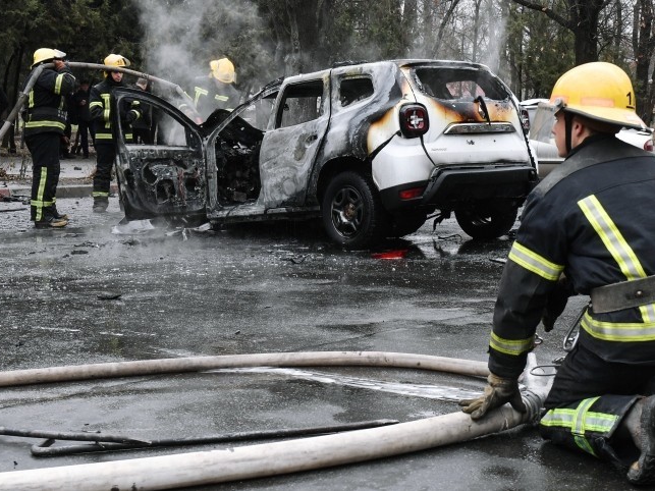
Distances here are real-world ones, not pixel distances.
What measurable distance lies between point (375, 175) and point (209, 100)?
552 cm

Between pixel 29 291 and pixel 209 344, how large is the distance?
2386mm

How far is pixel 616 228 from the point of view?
320 centimetres

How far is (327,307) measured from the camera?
6844 mm

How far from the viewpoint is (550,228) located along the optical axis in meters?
3.26

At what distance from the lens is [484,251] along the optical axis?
9772mm

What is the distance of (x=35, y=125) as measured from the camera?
11658mm

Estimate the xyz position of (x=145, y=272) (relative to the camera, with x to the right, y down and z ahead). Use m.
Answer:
(-1.52, 0.22, 8.49)

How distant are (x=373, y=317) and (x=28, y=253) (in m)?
4.60

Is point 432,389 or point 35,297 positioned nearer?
point 432,389

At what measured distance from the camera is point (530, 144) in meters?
9.80

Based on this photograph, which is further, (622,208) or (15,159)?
(15,159)

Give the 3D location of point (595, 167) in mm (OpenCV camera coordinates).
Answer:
(888, -259, 3328)

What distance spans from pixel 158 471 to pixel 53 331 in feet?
10.4

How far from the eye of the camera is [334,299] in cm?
713

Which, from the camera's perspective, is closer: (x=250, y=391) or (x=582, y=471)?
(x=582, y=471)

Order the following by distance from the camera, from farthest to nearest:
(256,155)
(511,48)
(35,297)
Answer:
1. (511,48)
2. (256,155)
3. (35,297)

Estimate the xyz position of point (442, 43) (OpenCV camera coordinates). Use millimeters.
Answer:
(4826, -8478, 42296)

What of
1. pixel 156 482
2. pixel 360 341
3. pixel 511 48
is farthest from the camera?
pixel 511 48

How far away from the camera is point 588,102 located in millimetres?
3422

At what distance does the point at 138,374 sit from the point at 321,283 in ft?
10.8

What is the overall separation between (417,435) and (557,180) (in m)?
0.98

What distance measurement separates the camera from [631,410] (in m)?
3.20
